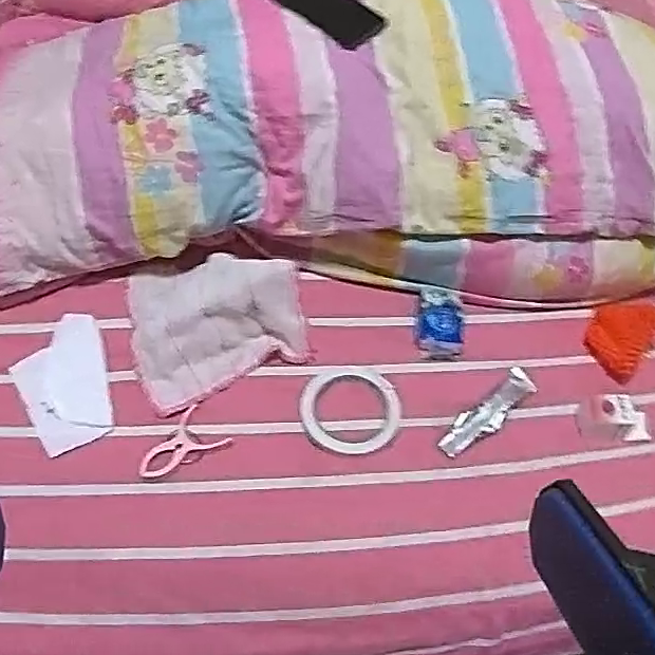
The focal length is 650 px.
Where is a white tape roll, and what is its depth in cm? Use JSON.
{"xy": [372, 379], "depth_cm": 69.7}
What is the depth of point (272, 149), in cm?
71.0
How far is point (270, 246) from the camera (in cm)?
78.8
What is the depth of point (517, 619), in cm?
57.4
